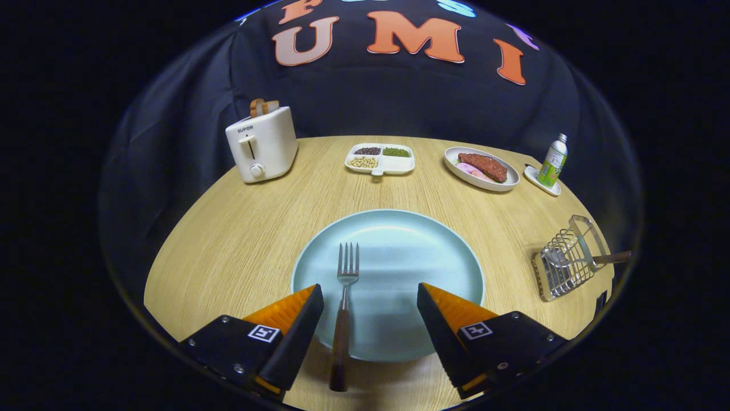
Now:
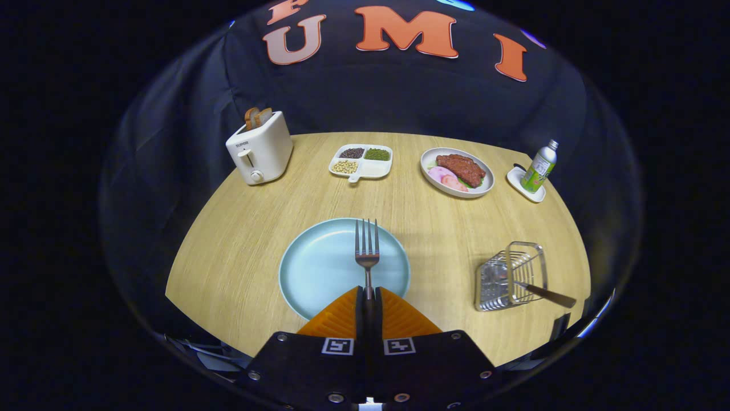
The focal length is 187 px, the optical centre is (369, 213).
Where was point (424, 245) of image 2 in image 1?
[474, 238]
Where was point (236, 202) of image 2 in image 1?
[230, 202]
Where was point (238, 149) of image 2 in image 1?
[240, 135]
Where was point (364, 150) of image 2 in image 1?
[380, 149]
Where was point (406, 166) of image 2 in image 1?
[429, 164]
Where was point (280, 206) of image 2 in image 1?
[286, 203]
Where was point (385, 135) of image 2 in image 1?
[396, 137]
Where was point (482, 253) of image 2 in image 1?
[531, 243]
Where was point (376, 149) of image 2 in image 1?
[393, 148]
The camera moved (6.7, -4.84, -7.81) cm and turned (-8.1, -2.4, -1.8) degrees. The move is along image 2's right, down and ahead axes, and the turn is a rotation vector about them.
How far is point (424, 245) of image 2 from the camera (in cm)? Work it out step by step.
Match in image 1: (474, 238)
Lens distortion: too large to triangulate
Depth ≈ 31.1 cm
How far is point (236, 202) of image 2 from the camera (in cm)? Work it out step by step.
Match in image 1: (230, 202)
Lens distortion: too large to triangulate
Depth ≈ 39.4 cm
